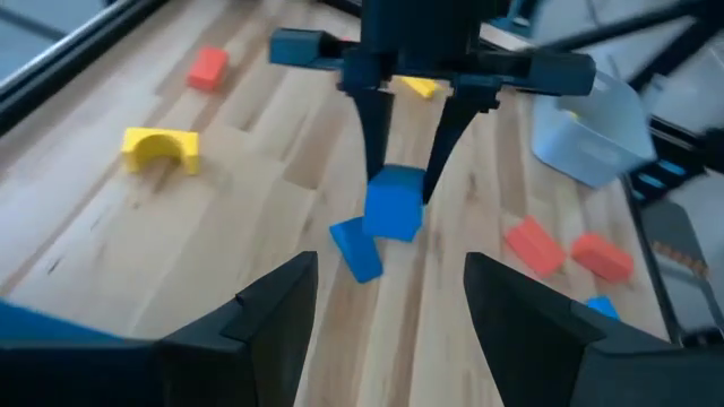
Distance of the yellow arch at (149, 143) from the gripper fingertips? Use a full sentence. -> Measured at the fingertips, my distance to the yellow arch at (149, 143) is 32.1 cm.
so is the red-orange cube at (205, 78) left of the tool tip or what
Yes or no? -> yes
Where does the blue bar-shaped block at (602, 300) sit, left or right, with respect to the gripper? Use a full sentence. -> To line up with the blue bar-shaped block at (602, 300), the gripper must shift right.
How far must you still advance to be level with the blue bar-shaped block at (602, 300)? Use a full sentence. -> The forward distance from the fingertips along the gripper's pointing direction to the blue bar-shaped block at (602, 300) is 25.4 cm.
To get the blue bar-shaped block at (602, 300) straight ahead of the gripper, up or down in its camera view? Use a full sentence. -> To point straight at the blue bar-shaped block at (602, 300), the robot's hand shifts in its camera picture down.
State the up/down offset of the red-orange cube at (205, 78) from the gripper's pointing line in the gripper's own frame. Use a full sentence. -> Measured in the wrist cam image, the red-orange cube at (205, 78)'s vertical distance from the end effector's aim line is 5.1 cm up.
